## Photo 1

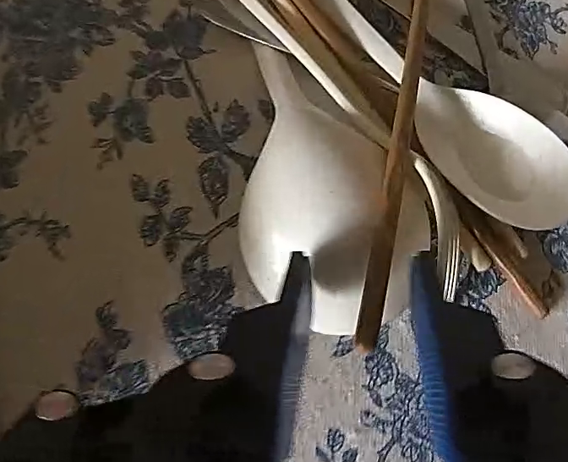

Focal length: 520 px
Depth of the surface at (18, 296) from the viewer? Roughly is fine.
0.15 m.
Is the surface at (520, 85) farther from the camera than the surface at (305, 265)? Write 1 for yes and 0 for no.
1
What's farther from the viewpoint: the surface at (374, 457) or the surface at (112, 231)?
The surface at (112, 231).
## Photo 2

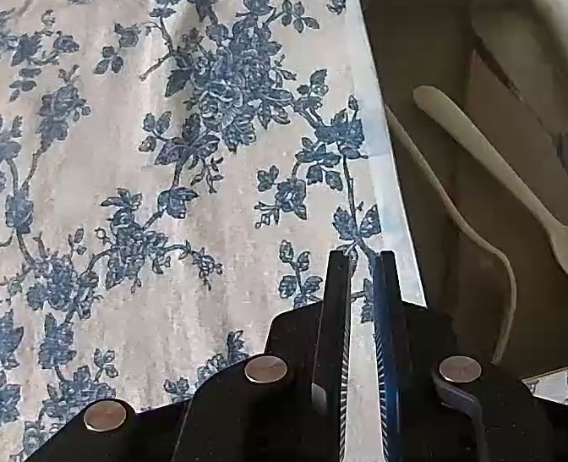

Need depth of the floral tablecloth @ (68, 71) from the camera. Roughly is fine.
0.26 m.
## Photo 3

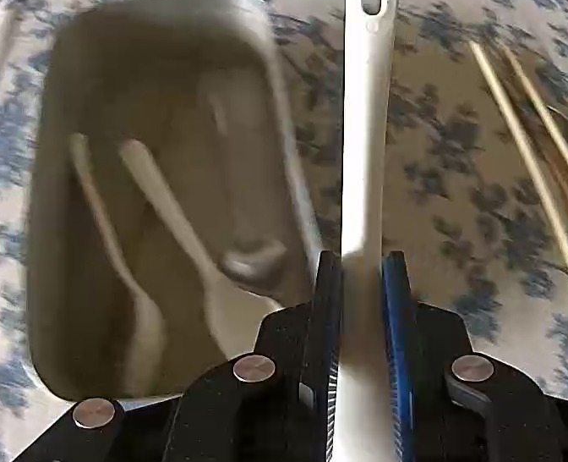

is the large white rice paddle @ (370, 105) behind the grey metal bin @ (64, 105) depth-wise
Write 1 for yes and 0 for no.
0
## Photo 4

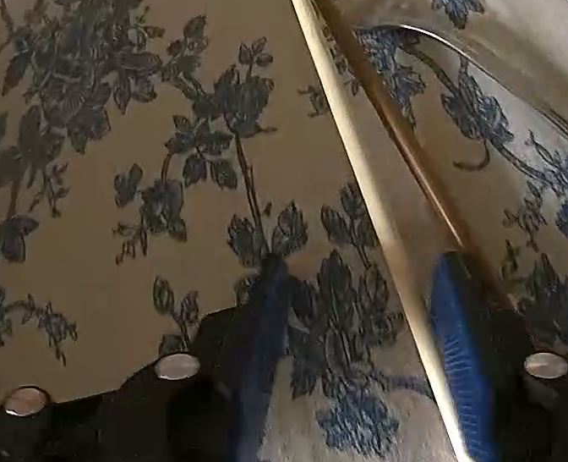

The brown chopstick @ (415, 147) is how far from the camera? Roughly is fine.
0.14 m.
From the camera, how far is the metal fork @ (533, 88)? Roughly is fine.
0.15 m.
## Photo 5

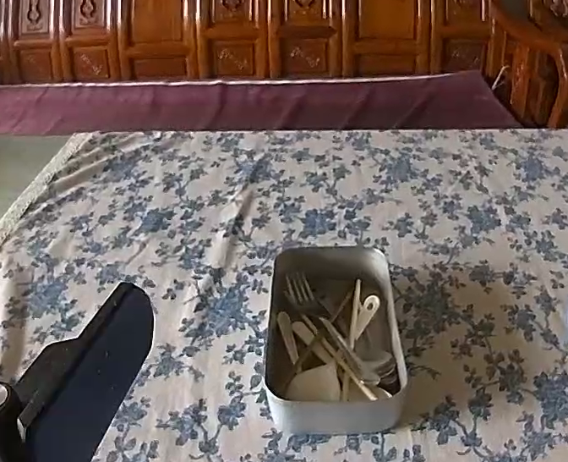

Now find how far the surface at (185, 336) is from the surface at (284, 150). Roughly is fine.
0.43 m.
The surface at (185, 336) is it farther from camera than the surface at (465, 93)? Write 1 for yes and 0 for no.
0
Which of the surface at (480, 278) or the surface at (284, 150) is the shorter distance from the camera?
The surface at (480, 278).
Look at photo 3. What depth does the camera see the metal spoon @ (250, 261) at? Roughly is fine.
0.25 m.
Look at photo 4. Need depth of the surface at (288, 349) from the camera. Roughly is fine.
0.13 m.
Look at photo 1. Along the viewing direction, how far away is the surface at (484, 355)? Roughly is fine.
0.08 m.
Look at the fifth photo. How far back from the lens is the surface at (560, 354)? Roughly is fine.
0.48 m.
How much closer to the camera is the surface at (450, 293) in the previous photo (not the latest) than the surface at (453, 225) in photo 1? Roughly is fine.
0.03 m.
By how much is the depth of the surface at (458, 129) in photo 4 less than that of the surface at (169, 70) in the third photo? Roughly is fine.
0.15 m.
